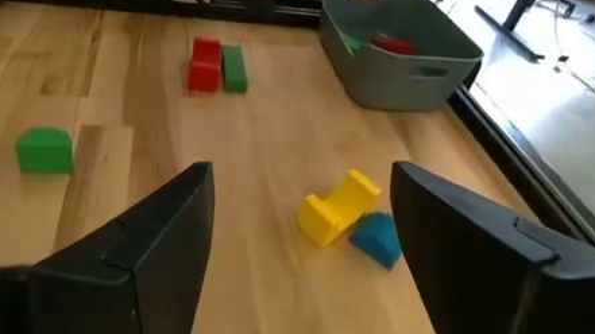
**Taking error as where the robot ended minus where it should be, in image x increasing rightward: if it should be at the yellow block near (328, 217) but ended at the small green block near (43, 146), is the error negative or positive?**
negative

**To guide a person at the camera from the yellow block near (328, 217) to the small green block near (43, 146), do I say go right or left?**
left

